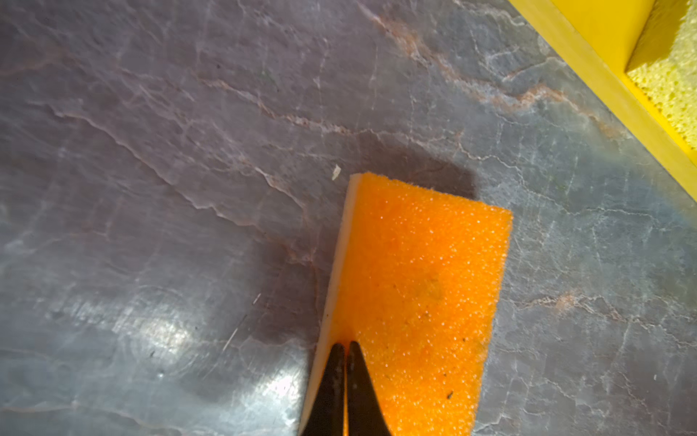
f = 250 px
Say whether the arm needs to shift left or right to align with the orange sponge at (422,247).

For the orange sponge at (422,247), it's right.

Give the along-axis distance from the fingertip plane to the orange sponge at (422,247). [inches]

It's 0.6in.

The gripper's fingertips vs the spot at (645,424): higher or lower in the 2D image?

In the 2D image, the gripper's fingertips appear higher than the spot at (645,424).

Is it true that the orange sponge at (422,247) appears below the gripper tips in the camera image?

No.

